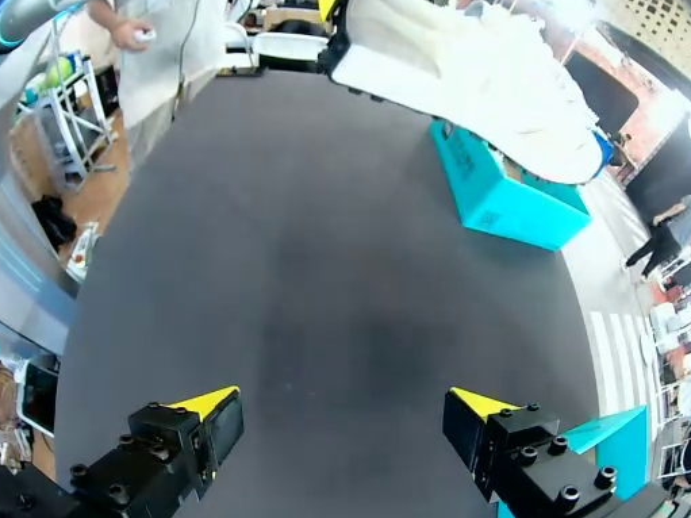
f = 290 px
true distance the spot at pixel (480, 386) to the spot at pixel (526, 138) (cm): 33.3
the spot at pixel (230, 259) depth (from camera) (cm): 37.9
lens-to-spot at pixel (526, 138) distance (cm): 17.9
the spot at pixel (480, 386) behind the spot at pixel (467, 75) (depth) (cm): 19.1
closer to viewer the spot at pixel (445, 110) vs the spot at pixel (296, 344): spot at pixel (445, 110)
